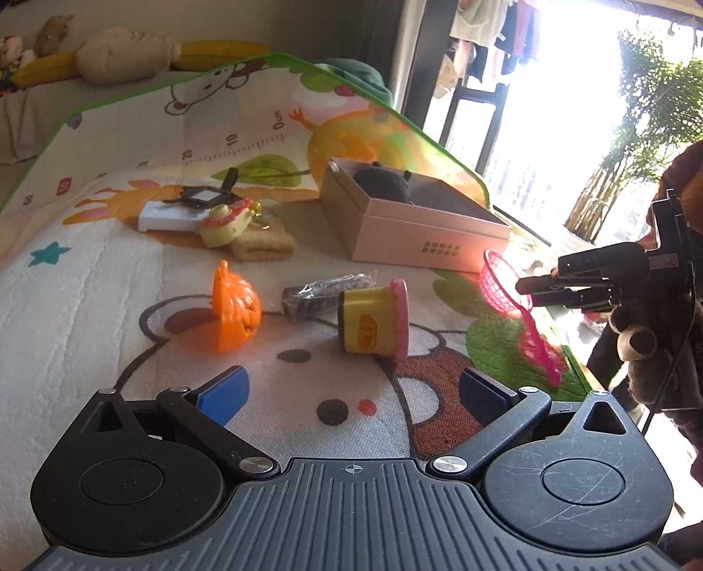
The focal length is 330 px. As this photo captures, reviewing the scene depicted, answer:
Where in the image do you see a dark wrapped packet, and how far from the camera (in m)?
(325, 290), 0.240 m

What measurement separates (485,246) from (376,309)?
232mm

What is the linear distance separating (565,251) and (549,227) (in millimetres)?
783

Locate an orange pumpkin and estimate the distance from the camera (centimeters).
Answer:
(233,308), 17.9 centimeters

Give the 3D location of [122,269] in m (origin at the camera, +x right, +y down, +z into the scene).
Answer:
(-0.190, -0.017, 0.225)

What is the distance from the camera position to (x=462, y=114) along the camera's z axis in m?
2.952

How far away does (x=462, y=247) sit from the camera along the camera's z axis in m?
0.362

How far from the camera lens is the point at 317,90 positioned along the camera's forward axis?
59.8 cm

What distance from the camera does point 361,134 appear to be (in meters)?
0.590

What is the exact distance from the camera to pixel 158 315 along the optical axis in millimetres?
201

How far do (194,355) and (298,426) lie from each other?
79mm

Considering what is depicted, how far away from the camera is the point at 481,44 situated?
1467 millimetres

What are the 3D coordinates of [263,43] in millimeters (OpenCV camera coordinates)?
(-364, -1013, 1034)

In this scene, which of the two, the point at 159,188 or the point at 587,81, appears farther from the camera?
the point at 587,81

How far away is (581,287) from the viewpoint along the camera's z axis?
245 mm

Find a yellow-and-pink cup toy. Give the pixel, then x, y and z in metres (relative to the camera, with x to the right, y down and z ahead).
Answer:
(374,323), at (0.014, 0.021, 0.202)

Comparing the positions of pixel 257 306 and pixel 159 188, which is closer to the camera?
pixel 257 306

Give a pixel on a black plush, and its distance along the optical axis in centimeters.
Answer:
(382,185), 43.0 centimeters

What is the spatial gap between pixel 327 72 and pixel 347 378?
682 millimetres

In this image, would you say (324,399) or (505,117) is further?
(505,117)

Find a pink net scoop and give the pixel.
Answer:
(501, 286)

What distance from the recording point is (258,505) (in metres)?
0.048

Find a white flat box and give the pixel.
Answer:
[167,218]
